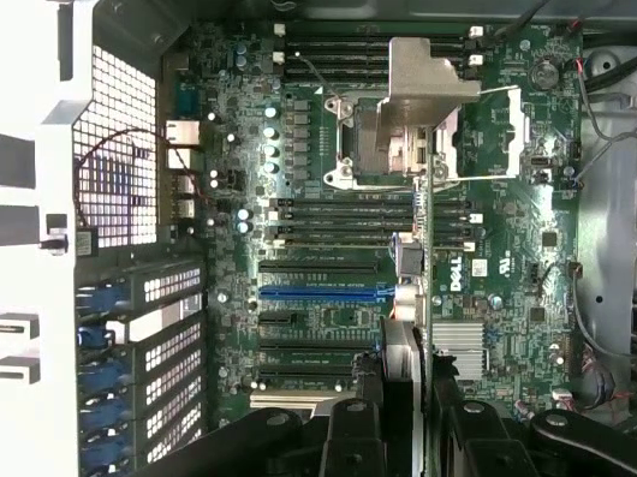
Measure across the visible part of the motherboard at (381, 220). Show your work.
Physical span ≈ 28.6 cm
Endpoints: (199, 223), (576, 217)
Span in the image = √((576 - 199)² + (223 - 217)²) = 377 px
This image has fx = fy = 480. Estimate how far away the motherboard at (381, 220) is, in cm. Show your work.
Distance = focal length × physical span / span in the image = 480 × 28.6 / 377 = 36.4 cm
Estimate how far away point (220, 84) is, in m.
0.357
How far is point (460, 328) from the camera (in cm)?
35.6
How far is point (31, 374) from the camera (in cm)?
36.0
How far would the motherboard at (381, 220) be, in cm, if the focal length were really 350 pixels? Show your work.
Distance = focal length × physical span / span in the image = 350 × 28.6 / 377 = 26.6 cm
